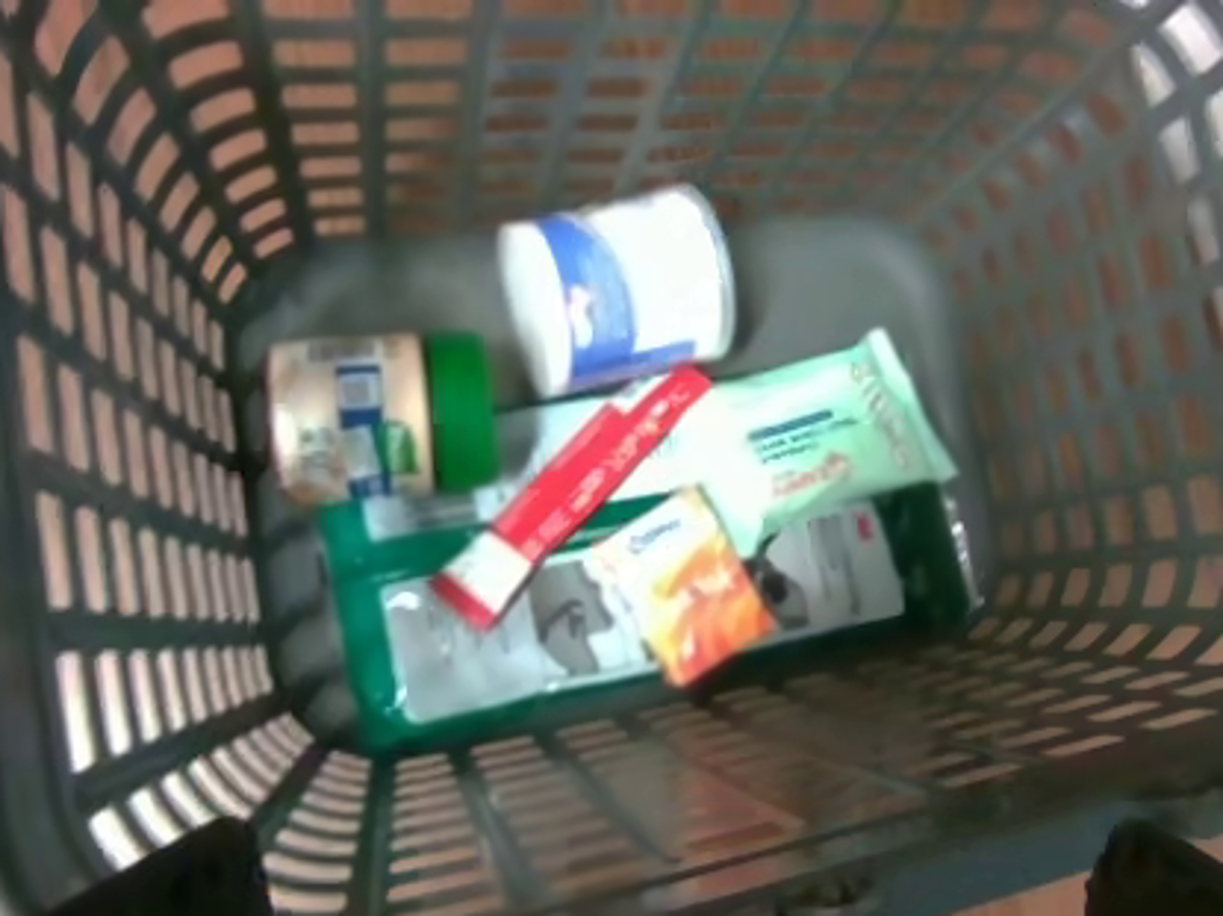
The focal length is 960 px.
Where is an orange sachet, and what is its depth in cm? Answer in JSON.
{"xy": [694, 584], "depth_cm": 41.8}
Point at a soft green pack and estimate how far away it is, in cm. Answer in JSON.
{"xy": [841, 443], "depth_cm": 46.1}
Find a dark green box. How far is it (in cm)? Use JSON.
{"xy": [464, 664], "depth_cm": 41.4}
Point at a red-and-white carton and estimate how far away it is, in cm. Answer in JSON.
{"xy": [576, 493], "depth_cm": 42.9}
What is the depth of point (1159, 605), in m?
0.40
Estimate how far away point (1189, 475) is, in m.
0.39
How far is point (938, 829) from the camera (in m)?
0.23
